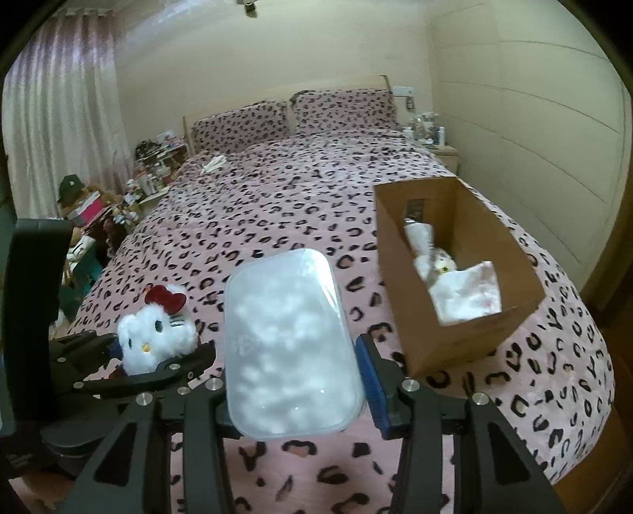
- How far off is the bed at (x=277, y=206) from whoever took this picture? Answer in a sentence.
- In this image, the depth of the bed at (x=277, y=206) is roughly 70 cm.
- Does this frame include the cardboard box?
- yes
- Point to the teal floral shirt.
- The camera can't see the teal floral shirt from here.
